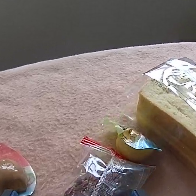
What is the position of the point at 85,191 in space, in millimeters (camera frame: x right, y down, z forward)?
(-6, 50, 108)

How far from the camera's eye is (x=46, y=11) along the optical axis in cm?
60.6

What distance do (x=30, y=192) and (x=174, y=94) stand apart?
12.0 cm

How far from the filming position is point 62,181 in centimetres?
13.6

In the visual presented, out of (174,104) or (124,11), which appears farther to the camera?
(124,11)

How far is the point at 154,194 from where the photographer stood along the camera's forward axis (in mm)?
131

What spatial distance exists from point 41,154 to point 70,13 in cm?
57.8

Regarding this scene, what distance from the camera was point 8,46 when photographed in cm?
63.0

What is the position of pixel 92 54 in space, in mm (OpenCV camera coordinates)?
(-6, -52, 254)

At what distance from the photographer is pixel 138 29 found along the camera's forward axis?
0.755 metres

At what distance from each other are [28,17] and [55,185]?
0.586m

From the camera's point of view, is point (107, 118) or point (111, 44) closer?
point (107, 118)

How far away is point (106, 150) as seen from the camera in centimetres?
13.7

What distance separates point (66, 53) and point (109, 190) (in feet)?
2.169

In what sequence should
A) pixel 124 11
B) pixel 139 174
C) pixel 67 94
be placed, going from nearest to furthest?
pixel 139 174, pixel 67 94, pixel 124 11

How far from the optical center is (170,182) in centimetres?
13.7

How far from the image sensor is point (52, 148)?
0.157 meters

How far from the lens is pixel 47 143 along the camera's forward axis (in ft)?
0.523

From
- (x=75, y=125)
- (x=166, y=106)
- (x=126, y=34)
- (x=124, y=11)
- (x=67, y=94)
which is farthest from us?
(x=126, y=34)

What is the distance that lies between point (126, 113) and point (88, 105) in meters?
0.035

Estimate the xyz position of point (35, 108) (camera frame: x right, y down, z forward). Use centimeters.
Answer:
(-5.6, 0.9, 18.8)
